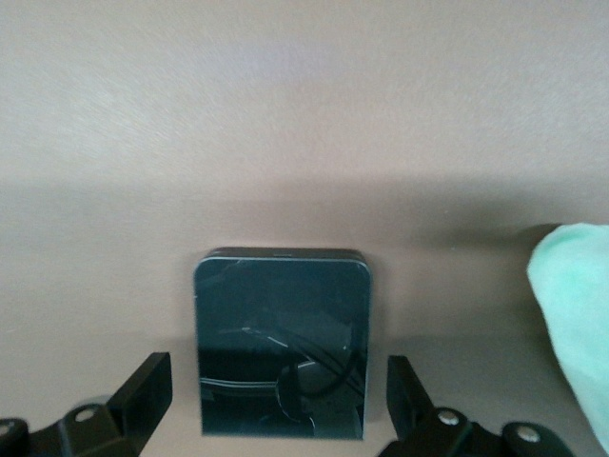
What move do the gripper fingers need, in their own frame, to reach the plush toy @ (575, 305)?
Right: 104 mm, then up: 38 mm, then back: 34 mm
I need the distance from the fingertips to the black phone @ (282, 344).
~18 mm
